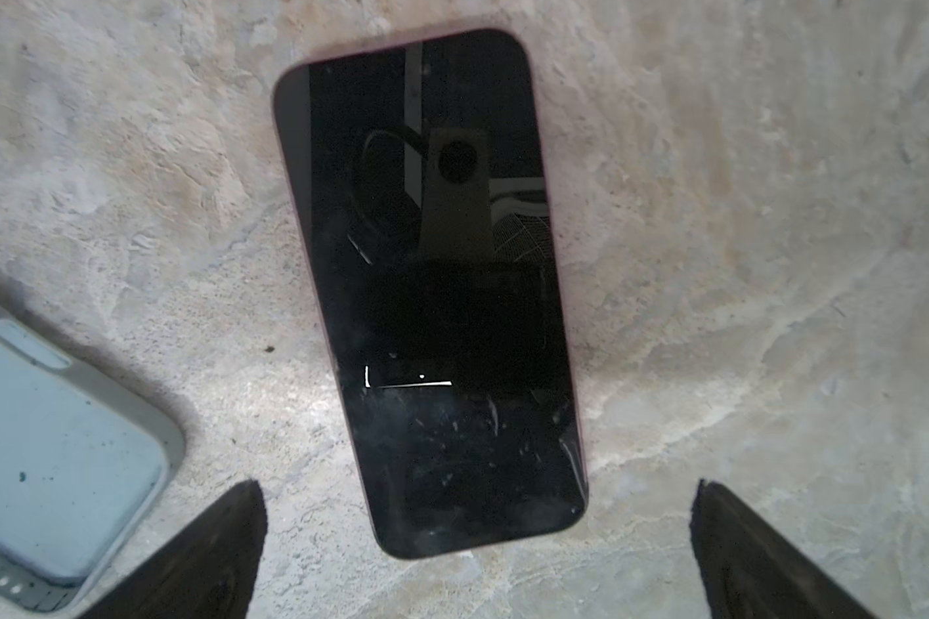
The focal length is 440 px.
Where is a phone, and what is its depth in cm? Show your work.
Pixel: (406, 127)
Edge pixels: (393, 47), (490, 543)
Apparent span = √((490 − 393)² + (543 − 47)²) = 505 px
True span ≈ 14.4 cm
Depth = focal length × true span ÷ apparent span = 440 × 14.4 ÷ 505 = 12.5 cm
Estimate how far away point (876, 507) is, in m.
0.157
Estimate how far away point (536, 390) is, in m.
0.135
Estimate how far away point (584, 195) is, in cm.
13.5
